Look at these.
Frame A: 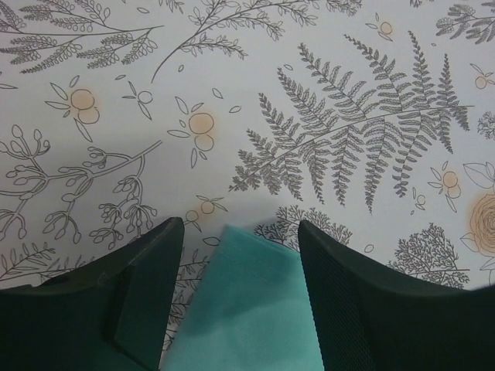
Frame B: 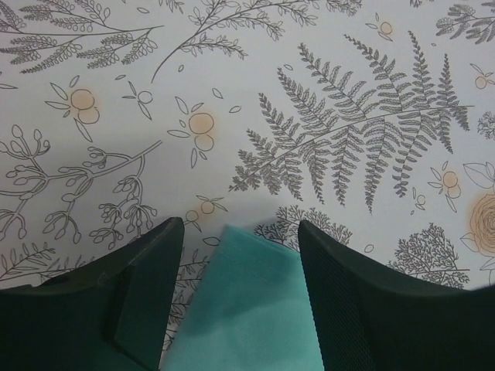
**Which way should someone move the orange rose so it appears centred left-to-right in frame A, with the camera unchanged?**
Left

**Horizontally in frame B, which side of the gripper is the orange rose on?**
Right

